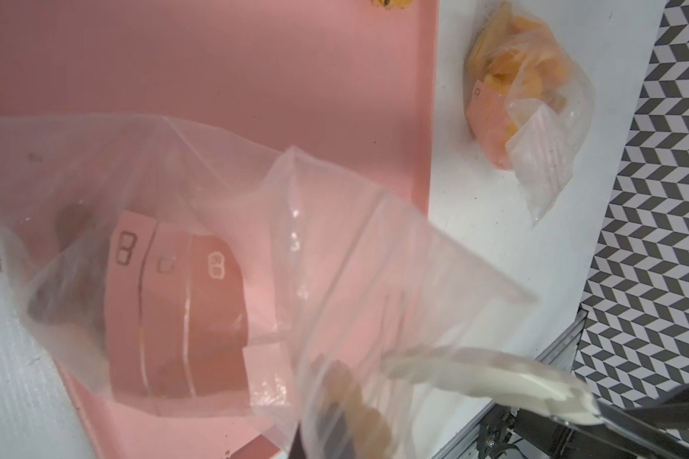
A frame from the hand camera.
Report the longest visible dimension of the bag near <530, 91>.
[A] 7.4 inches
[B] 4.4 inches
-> [B] 4.4 inches
